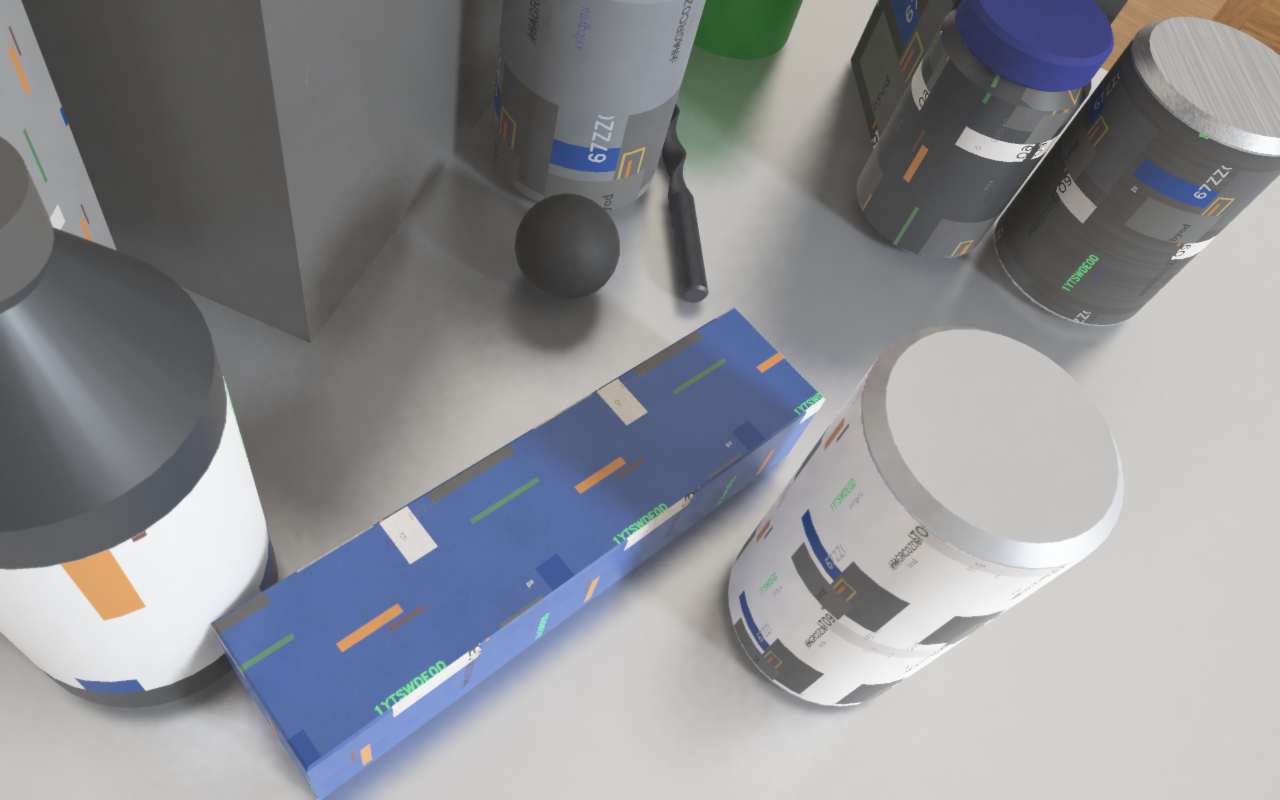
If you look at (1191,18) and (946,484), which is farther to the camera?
(1191,18)

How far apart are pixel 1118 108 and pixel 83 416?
0.35 m

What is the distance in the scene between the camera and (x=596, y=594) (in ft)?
1.01

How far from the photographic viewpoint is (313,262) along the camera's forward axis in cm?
31.4

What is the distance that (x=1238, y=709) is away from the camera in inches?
13.24

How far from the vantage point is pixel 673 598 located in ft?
1.04

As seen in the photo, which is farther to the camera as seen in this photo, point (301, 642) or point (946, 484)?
point (301, 642)

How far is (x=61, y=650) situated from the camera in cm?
22.4

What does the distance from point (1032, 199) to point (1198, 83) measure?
0.08m

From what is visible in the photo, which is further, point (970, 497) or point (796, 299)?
point (796, 299)

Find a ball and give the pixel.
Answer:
(567, 246)

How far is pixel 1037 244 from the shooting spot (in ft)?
1.33

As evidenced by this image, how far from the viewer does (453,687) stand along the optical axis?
268 millimetres

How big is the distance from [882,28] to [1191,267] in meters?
0.19

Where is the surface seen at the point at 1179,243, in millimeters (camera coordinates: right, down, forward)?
(212, -62, 375)

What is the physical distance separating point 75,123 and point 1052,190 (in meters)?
0.36

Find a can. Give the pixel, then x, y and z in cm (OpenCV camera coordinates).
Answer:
(1146,171), at (18.9, -8.5, 35.6)

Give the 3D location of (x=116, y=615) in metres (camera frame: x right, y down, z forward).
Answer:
(-0.116, 0.048, 0.212)

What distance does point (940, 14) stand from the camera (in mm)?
402
